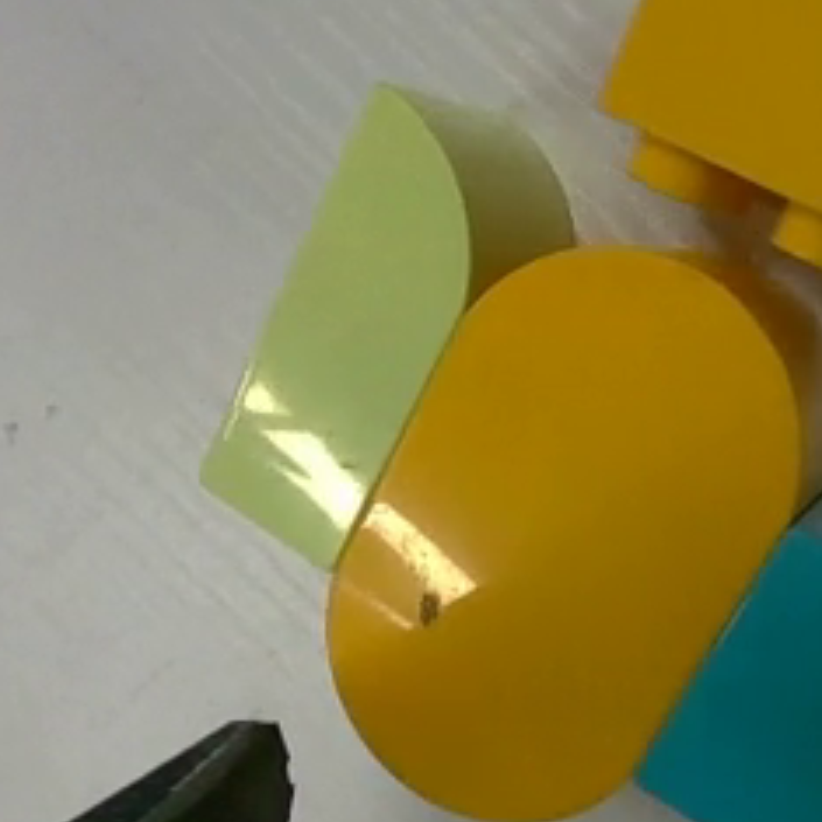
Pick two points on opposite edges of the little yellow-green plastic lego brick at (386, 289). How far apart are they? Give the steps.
Actual span ≈ 5.0 cm
Edge pixels: (235, 505), (503, 124)
Span in pixels = sqrt((503 - 235)^2 + (505 - 124)^2) = 466 px
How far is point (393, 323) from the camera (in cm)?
13.8
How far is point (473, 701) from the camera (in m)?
0.142
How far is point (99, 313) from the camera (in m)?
0.185
